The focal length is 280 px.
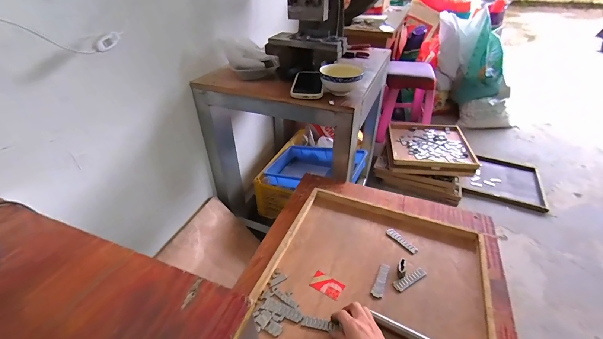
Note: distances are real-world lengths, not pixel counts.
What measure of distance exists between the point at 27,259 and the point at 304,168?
101.2cm

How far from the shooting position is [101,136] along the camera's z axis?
0.61 meters

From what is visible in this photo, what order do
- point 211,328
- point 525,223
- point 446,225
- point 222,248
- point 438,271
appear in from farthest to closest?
point 525,223 > point 222,248 > point 446,225 > point 438,271 > point 211,328

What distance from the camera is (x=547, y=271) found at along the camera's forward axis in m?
1.13

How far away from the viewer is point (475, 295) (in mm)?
525

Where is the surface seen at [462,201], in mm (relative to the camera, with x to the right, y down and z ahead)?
(837, 167, 1454)

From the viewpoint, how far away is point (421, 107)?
2.06 m

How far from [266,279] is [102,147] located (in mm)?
462

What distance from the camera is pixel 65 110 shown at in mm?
547

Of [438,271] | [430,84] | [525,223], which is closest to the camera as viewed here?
[438,271]

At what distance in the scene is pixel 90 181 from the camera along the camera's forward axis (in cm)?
60.9

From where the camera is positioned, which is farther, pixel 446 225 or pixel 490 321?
pixel 446 225

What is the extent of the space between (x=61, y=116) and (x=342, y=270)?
2.065 feet

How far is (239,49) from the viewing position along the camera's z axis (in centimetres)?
84.5

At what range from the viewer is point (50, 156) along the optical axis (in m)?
0.54

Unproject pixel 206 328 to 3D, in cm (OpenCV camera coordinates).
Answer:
(-9.6, 16.1, 28.3)

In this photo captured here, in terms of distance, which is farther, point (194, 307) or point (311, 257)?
point (311, 257)

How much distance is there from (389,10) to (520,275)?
183.5cm

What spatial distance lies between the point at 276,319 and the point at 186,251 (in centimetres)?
54.8

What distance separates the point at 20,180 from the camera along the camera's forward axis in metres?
0.50

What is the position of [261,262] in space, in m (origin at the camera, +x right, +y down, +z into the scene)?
(-0.085, 0.200, 0.602)

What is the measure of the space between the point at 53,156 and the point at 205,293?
0.47 metres

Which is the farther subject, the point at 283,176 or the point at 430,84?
the point at 430,84
